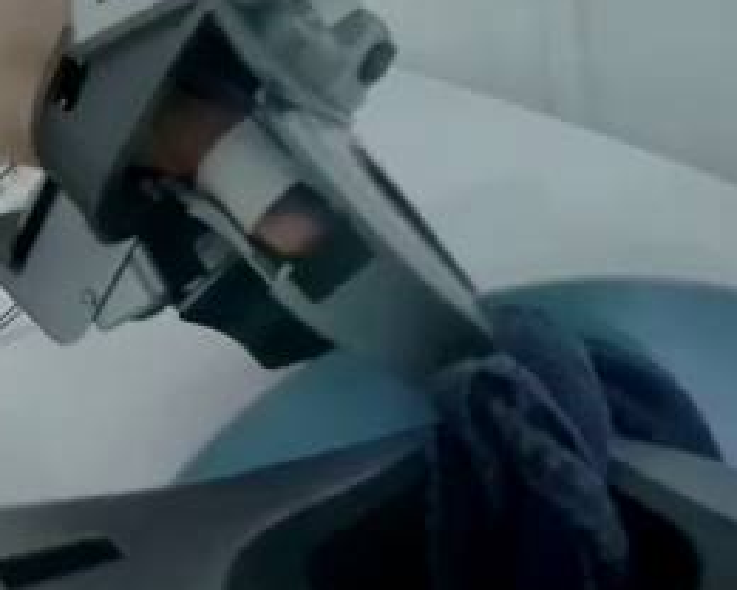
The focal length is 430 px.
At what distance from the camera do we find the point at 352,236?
0.103m

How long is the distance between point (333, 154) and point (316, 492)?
74mm

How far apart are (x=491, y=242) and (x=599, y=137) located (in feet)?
0.375

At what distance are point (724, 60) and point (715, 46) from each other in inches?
0.43

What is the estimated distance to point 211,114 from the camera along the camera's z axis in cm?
10.1

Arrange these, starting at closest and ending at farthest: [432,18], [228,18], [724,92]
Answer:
[228,18], [724,92], [432,18]

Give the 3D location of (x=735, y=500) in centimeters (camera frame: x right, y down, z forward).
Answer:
(5.9, 4.0, 5.5)

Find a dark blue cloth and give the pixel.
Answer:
(520, 551)

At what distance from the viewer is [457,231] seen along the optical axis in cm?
23.6

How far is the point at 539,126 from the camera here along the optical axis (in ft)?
0.890

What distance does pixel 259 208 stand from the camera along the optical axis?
0.106m

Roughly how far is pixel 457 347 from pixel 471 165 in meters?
0.192

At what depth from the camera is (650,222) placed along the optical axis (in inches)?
7.09

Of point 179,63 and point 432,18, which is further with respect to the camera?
point 432,18

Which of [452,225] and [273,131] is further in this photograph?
[452,225]

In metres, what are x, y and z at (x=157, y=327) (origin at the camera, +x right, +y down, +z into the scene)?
(-0.124, 0.021, 0.261)

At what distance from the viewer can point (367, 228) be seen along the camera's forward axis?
9.8 cm

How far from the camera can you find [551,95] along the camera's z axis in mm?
315
